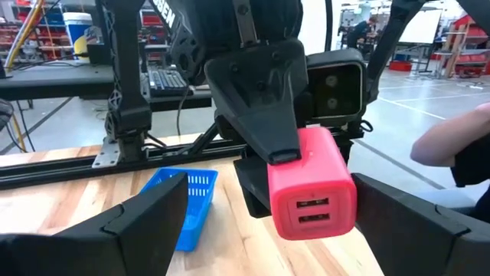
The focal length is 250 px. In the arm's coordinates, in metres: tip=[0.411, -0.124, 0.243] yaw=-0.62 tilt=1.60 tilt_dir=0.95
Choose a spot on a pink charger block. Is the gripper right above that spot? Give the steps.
Pink charger block: at (313, 184)
Spot straight below the gripper: (270, 183)
Gap right in the image ~ 0.014 m
Gap up in the image ~ -0.018 m
Image right, in the arm's axes = (cos(yaw), sin(yaw)) = (cos(-0.62), sin(-0.62)) = (0.814, -0.581)
Image up, in the arm's axes = (-sin(yaw), cos(yaw)) = (0.581, 0.814)
Move = gap right * image right + gap up * image up = 0.014 * (0.814, -0.581) + (-0.018) * (0.581, 0.814) = (0.001, -0.023) m
Goal = tip + move = (0.411, -0.124) + (0.001, -0.023) = (0.412, -0.147) m
Distance to move = sqrt(0.001**2 + (-0.023)**2) = 0.023 m
Lined up (within 0.02 m)? 0.023 >= 0.02, so no
